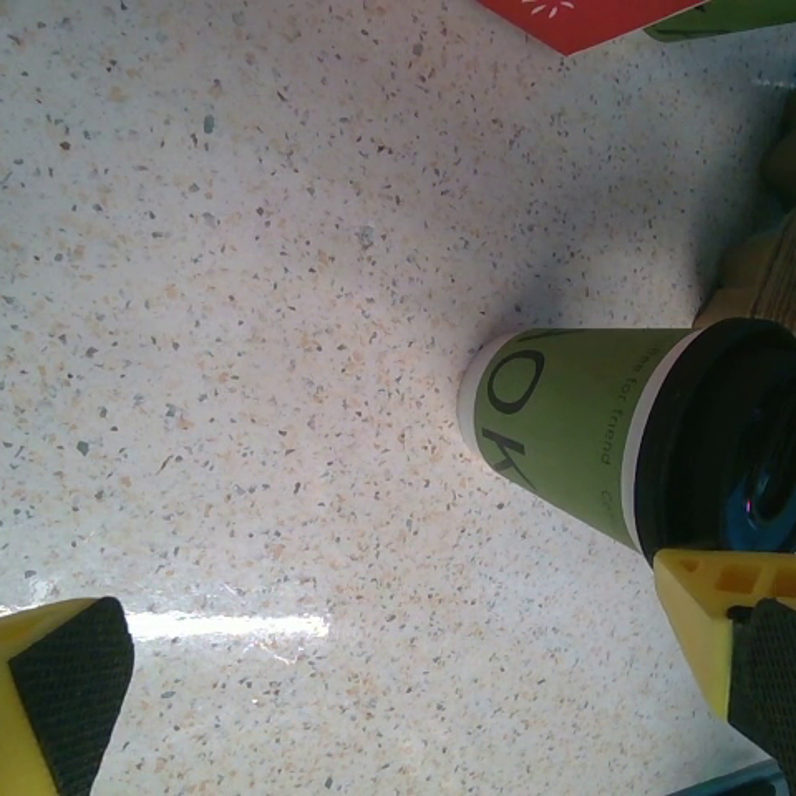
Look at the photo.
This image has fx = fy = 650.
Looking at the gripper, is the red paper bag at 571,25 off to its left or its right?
Right.
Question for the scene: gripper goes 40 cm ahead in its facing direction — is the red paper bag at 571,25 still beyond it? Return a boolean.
False
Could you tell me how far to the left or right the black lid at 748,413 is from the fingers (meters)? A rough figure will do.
Right: 0.08 m.
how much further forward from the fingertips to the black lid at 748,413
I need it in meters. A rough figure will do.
0.09 m.
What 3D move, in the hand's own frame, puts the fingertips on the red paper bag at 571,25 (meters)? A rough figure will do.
Right: 0.05 m, then up: 0.09 m, then forward: 0.21 m.
